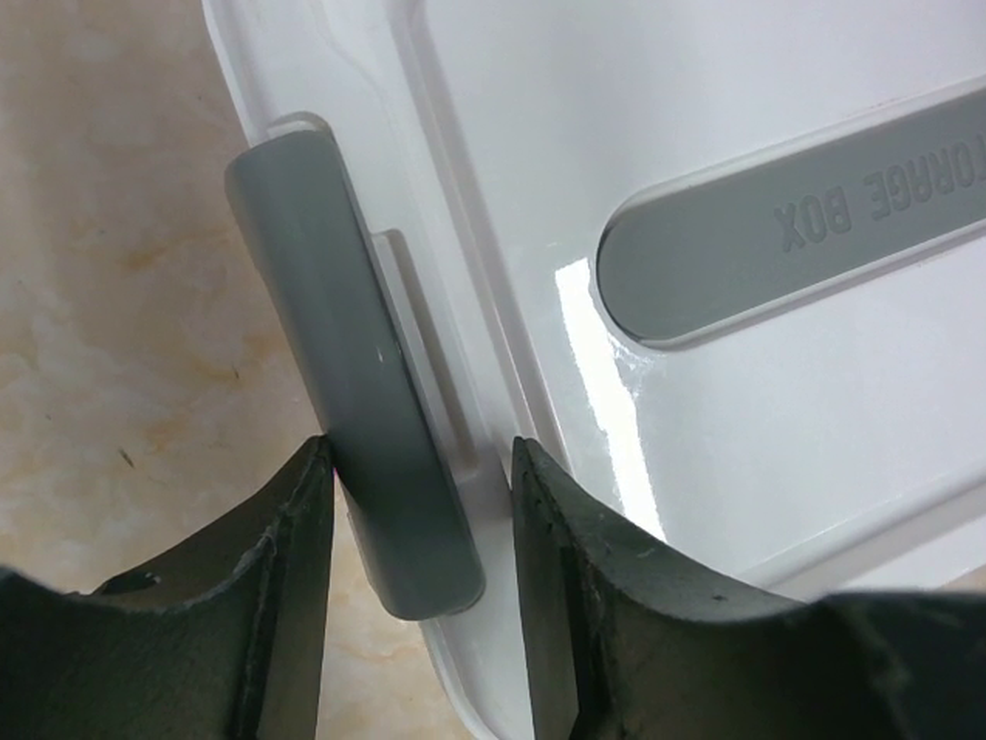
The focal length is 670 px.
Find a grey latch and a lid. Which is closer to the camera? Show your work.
Grey latch: pixel (290, 189), depth ≈ 12.8 cm
Lid: pixel (708, 197), depth ≈ 15.1 cm
Depths: 12.8 < 15.1
Closer to the camera: grey latch
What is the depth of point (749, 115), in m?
0.15
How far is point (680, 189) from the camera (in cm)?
15.0
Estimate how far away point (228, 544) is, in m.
0.09
